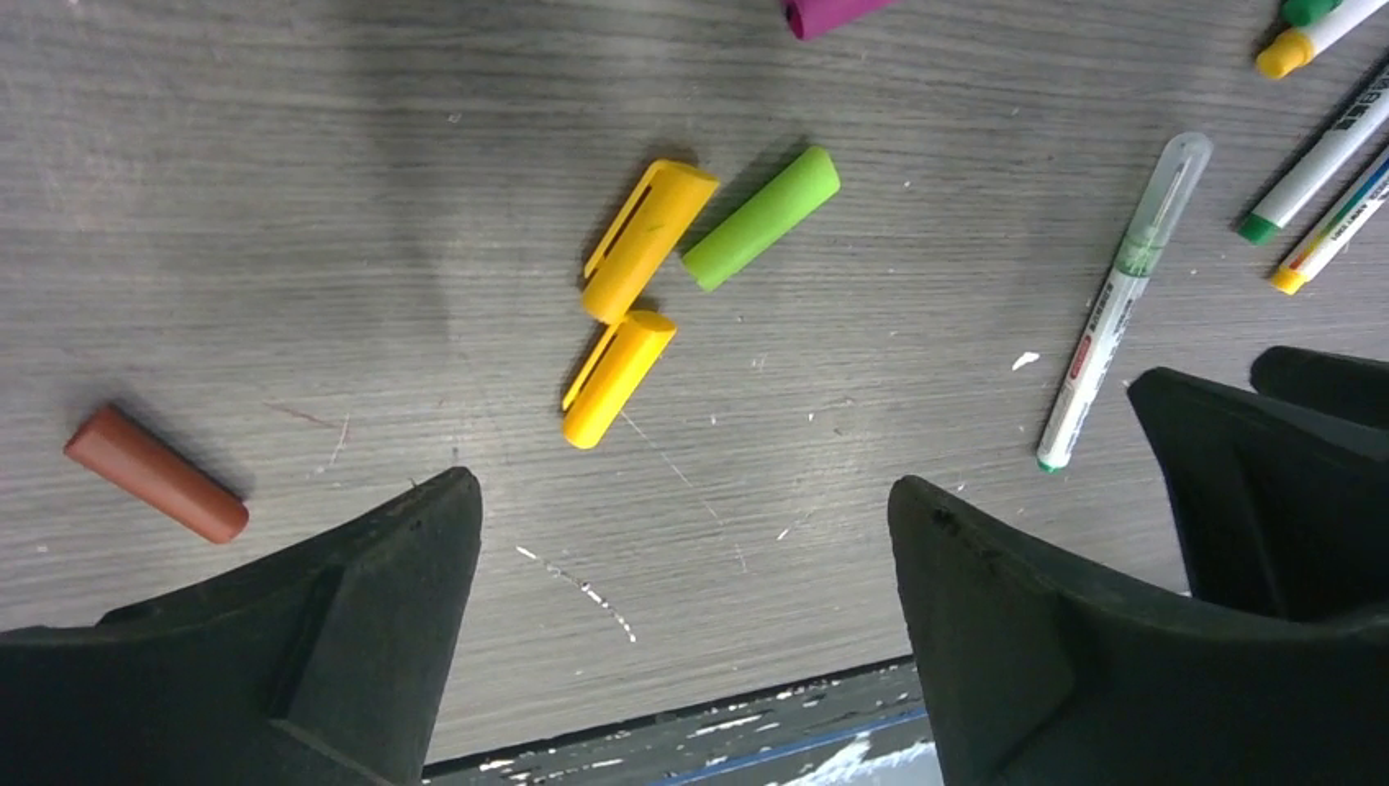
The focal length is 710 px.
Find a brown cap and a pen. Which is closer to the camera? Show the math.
Brown cap: at (113, 446), depth ≈ 14.9 cm
Pen: at (1183, 159), depth ≈ 20.4 cm
Comparison: 14.9 < 20.4
Closer to the camera: brown cap
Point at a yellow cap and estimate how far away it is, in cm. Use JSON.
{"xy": [1289, 53], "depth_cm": 18.8}
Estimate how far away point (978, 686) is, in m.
0.10
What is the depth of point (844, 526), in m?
0.28
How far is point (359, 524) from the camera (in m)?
0.11
